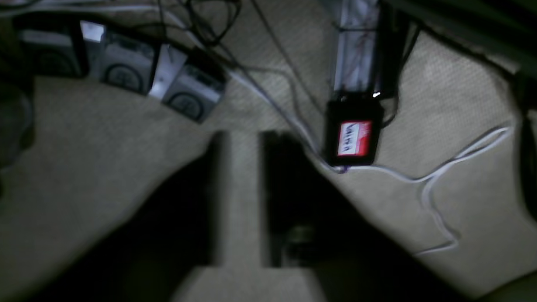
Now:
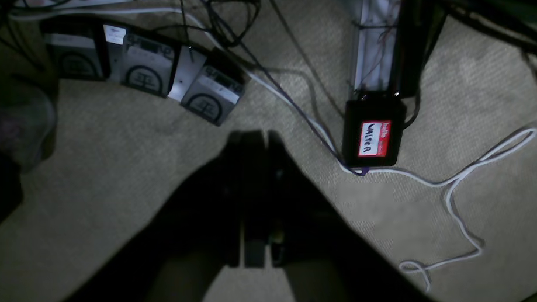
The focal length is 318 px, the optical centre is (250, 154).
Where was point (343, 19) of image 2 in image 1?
[323, 20]
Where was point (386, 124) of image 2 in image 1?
[365, 124]
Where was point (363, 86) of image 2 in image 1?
[342, 87]
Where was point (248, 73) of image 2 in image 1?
[229, 72]
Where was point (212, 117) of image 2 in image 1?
[194, 115]
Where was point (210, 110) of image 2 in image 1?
[192, 109]
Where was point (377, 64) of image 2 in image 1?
[356, 66]
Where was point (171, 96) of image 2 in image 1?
[152, 94]
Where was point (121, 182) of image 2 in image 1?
[103, 178]
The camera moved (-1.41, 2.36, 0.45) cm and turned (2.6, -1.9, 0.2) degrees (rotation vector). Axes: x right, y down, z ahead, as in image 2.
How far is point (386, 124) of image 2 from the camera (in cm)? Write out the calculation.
In image 1: (365, 124)
Lens distortion: small
With the camera's turn undone = (365, 124) rotated by (-2.6, 1.9, -0.2) degrees = (377, 138)
Disparity in y = 138 - 124 = 14 px
Pixels from centre = 138 - 154 = -16 px
Depth = (focal length * move down - pixels from centre * move ahead) / disparity = (318 * 2.36 - (-16) * 0.45) / 14 = (750.48 - (-7.2)) / 14 = 757.68 / 14 = 54.1 cm
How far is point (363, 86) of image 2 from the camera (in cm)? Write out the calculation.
In image 1: (342, 87)
Lens distortion: small
With the camera's turn undone = (342, 87) rotated by (-2.6, 1.9, -0.2) degrees = (352, 101)
Disparity in y = 101 - 86 = 15 px
Pixels from centre = 101 - 154 = -53 px
Depth = (focal length * move down - pixels from centre * move ahead) / disparity = (318 * 2.36 - (-53) * 0.45) / 15 = (750.48 - (-23.85)) / 15 = 774.33 / 15 = 51.6 cm
